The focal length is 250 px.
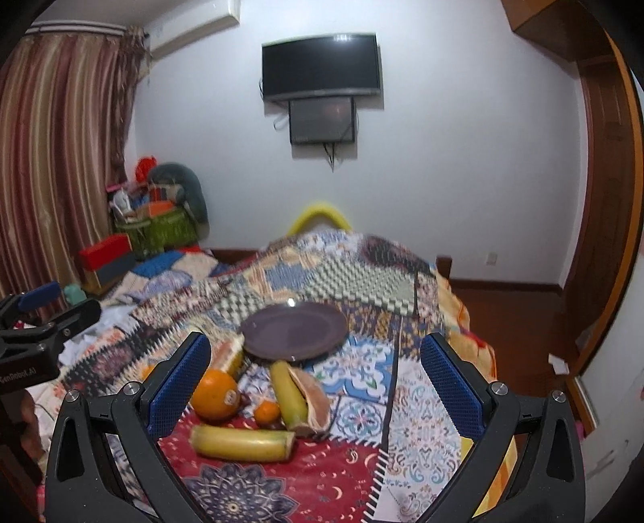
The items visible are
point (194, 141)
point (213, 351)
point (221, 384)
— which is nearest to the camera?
point (221, 384)

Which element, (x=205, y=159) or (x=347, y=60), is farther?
(x=205, y=159)

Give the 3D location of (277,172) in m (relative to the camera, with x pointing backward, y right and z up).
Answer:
(-1.546, -0.248, 0.617)

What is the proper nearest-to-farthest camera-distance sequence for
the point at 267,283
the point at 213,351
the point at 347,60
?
the point at 213,351 → the point at 267,283 → the point at 347,60

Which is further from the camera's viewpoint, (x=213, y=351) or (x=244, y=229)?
(x=244, y=229)

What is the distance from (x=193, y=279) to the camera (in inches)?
39.60

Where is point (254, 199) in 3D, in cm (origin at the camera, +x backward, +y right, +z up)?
(-165.0, -41.4, 46.4)

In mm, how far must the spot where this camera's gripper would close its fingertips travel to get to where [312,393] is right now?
183

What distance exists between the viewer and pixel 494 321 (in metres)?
1.252

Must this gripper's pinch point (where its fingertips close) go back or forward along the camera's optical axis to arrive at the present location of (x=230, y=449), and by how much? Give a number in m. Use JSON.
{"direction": "forward", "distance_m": 0.066}

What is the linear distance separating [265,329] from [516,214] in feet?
5.834

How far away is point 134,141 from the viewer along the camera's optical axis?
1611 millimetres

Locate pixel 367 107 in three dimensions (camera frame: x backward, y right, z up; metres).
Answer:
(-1.254, 0.315, 0.956)

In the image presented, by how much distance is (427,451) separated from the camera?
8.41 inches

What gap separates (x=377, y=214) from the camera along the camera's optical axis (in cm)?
153.2

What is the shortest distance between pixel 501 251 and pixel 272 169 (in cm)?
171.4

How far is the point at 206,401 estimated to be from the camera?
0.239 metres

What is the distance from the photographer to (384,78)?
114.3 cm

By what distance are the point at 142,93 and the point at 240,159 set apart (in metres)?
1.322

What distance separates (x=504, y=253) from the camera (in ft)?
4.674

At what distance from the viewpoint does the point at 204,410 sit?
238 mm

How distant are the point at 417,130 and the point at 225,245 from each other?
62.78 inches

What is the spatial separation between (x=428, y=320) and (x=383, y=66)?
4.849 ft

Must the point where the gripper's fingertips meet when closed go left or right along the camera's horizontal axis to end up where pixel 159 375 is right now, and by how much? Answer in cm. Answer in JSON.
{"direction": "left", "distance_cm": 5.8}

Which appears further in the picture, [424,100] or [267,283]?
[424,100]

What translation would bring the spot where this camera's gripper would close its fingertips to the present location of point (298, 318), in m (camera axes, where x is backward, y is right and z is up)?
(-0.344, -0.033, -0.062)

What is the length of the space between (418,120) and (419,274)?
3.632ft
